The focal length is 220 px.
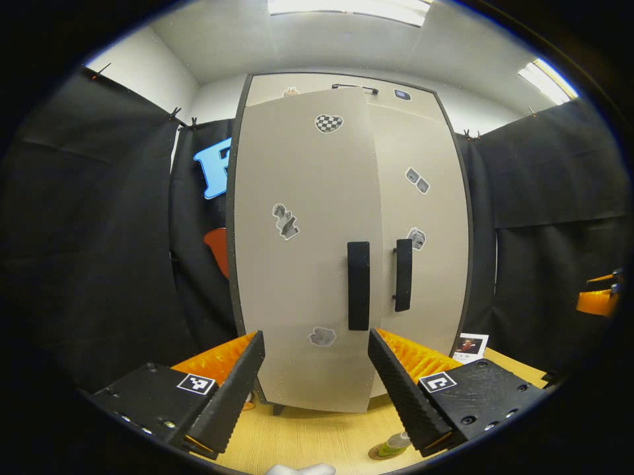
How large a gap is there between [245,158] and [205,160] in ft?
2.180

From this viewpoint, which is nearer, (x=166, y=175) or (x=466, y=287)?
(x=466, y=287)

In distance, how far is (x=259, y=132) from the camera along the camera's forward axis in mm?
331

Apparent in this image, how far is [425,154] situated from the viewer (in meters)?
0.370

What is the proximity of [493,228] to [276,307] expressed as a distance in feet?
4.405

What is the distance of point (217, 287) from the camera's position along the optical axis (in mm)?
907

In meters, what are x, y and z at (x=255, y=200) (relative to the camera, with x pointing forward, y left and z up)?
(0.337, 0.101, 0.068)

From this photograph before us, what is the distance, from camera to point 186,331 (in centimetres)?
78.0

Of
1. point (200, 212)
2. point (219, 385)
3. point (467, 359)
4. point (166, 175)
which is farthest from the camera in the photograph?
point (200, 212)

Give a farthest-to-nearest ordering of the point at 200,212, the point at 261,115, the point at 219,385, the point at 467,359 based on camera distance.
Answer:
the point at 200,212, the point at 467,359, the point at 261,115, the point at 219,385

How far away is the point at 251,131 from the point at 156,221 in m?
0.641

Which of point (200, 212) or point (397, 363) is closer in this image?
point (397, 363)

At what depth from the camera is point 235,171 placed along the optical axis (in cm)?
34.9

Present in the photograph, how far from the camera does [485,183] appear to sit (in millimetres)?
989

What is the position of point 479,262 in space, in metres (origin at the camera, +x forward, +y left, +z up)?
(0.981, -0.951, -0.164)

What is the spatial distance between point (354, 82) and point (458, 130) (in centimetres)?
116.1

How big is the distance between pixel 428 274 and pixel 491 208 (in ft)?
3.613

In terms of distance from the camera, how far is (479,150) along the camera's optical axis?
997 millimetres

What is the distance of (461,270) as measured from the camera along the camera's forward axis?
38.3cm

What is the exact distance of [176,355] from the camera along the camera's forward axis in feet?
2.148

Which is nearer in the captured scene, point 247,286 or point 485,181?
point 247,286

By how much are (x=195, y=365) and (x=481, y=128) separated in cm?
192.1

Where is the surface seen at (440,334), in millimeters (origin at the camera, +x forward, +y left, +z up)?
(381, -281, -252)
